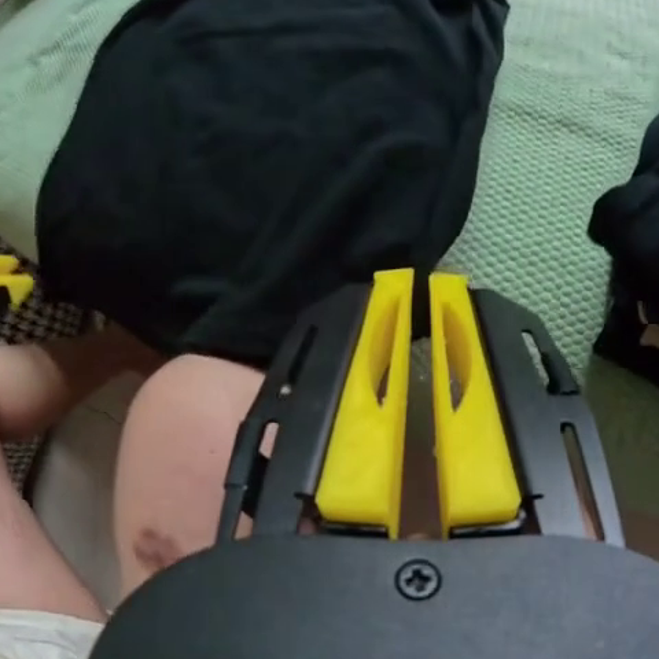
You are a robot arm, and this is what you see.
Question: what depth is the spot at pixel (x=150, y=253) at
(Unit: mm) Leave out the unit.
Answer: 283

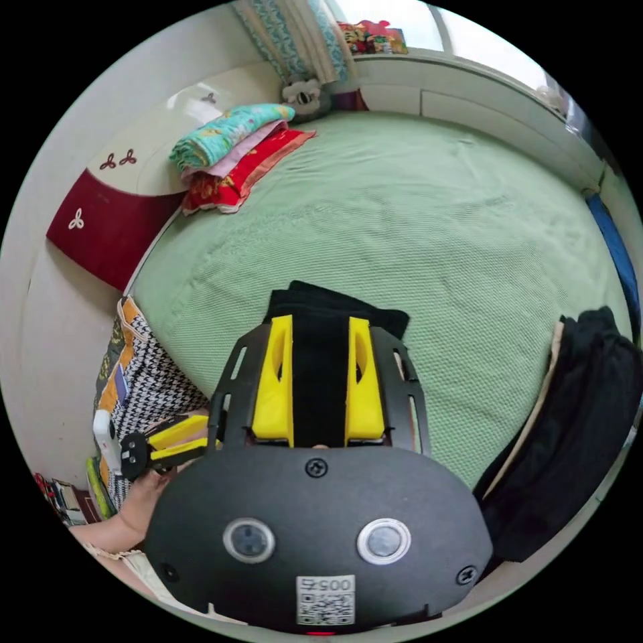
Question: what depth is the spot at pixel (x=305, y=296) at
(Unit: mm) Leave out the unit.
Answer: 323

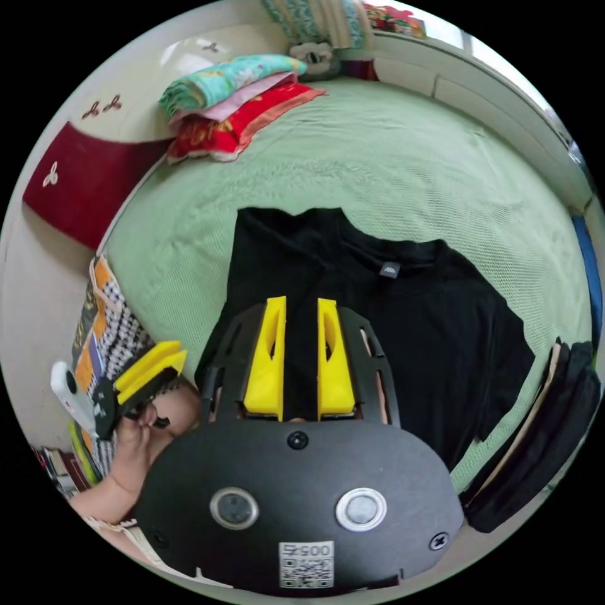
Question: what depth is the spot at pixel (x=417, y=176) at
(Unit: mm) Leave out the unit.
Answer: 241

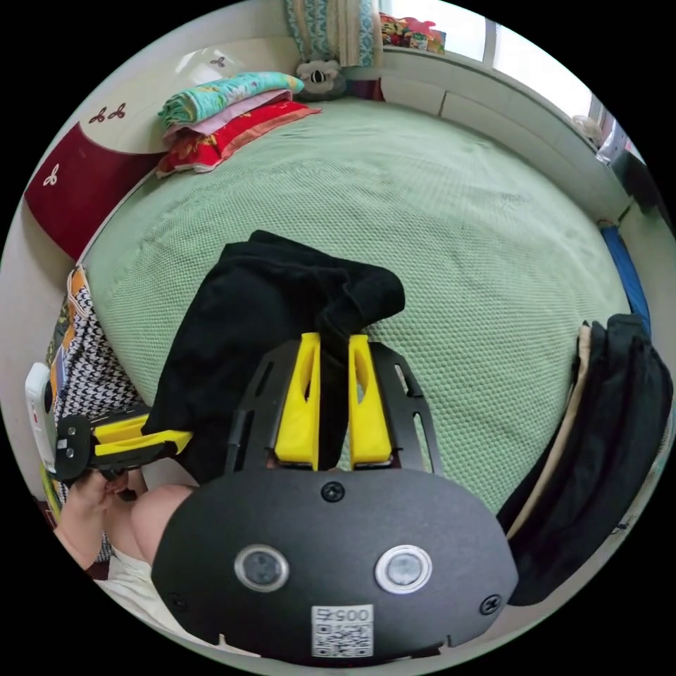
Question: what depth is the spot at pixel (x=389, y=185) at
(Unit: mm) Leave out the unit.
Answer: 261

